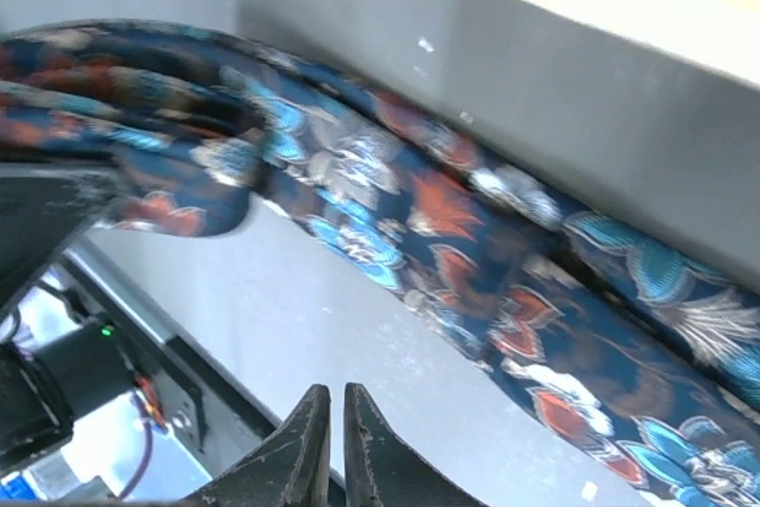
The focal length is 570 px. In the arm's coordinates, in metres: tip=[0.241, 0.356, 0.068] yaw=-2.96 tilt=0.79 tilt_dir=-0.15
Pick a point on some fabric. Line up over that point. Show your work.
Fabric: at (207, 116)
Where the gripper would land: (435, 323)
Offset right in the image ≈ -0.086 m
Offset up in the image ≈ 0.047 m
Image right, in the arm's axes = (cos(yaw), sin(yaw)) = (cos(-2.96), sin(-2.96)) = (-0.984, -0.181)
Image up, in the arm's axes = (-sin(yaw), cos(yaw)) = (0.181, -0.984)
Move = offset right · image right + offset up · image up = -0.086 · (-0.984, -0.181) + 0.047 · (0.181, -0.984) = (0.093, -0.031) m
Target = tip + move = (0.241, 0.356) + (0.093, -0.031) = (0.334, 0.325) m
Distance to move = √(0.093² + (-0.031)²) = 0.098 m
Lined up before the move (within 0.02 m)? 0.098 ≥ 0.02, so no
